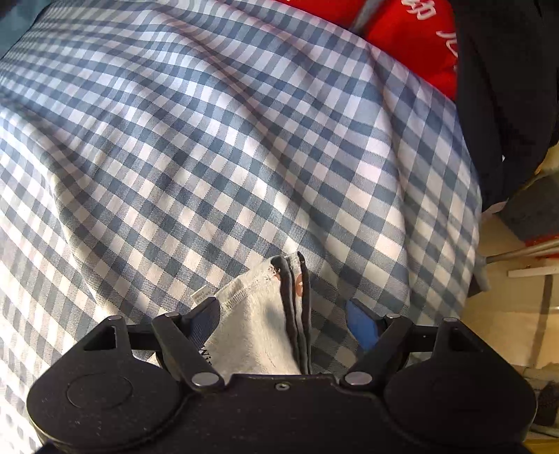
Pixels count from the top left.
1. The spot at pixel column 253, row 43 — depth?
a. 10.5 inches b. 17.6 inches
a
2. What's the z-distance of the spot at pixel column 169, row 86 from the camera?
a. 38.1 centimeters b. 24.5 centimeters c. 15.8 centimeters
b
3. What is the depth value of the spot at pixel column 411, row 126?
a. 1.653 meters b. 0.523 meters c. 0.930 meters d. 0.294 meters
d
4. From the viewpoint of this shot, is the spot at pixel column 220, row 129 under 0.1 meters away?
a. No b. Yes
a
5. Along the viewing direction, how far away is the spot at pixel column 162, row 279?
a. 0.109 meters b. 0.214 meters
b
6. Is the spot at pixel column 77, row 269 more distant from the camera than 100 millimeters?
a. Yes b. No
a
